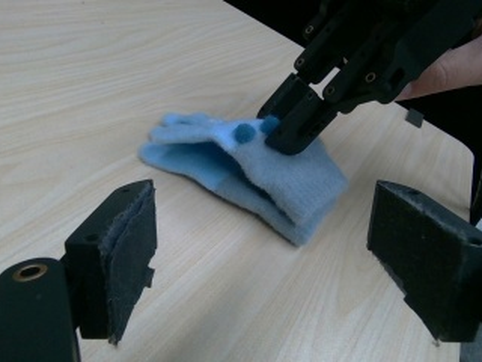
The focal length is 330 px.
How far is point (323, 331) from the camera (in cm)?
17.0
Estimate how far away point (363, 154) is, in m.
0.318
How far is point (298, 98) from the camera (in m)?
0.200
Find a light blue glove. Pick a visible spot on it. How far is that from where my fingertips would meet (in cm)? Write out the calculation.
Where the fingertips would meet: at (262, 202), depth ≈ 11.4 cm
Light blue glove: at (286, 187), depth ≈ 19.1 cm
Forward = object depth - fingertip depth = 19.1 - 11.4 = 7.7 cm
Right of the fingertips ≈ 2.1 cm
Down from the fingertips ≈ -0.4 cm
Straight-line distance = √(forward² + right² + down²) = √(7.7² + 2.1² + (-0.4)²) = 8.0 cm
